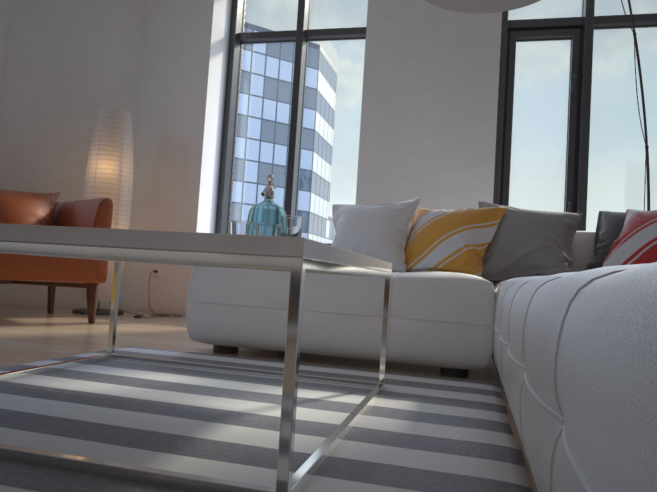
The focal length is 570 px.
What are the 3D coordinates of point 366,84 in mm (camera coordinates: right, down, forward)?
(287, -1239, 4353)

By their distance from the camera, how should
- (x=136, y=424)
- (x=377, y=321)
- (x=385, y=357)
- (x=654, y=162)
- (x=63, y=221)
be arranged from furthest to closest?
(x=654, y=162) → (x=63, y=221) → (x=377, y=321) → (x=385, y=357) → (x=136, y=424)

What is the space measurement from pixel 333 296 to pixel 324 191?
100.0 inches

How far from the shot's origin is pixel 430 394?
1.90 m

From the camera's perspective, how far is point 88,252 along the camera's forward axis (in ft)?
3.38

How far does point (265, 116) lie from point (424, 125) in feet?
5.01

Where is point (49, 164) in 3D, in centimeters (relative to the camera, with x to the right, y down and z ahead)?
(-220, -64, 448)

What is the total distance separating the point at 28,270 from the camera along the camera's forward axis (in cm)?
325

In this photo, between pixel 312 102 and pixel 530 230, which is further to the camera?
pixel 312 102

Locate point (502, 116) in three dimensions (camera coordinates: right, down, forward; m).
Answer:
(1.35, -1.00, 4.42)

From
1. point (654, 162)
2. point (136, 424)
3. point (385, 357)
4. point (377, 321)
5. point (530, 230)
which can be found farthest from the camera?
point (654, 162)

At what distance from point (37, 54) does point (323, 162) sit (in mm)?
2401

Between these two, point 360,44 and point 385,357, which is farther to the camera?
point 360,44

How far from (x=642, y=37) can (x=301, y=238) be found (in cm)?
447

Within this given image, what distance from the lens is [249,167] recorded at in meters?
5.04

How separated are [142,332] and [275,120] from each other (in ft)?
8.01

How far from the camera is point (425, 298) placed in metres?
2.32

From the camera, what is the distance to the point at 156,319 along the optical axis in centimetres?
411

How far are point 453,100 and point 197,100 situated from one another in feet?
6.80

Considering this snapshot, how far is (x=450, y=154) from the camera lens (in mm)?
4162

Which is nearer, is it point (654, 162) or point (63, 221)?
point (63, 221)

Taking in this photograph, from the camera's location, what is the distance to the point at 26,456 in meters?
1.03

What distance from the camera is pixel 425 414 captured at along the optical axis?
161cm
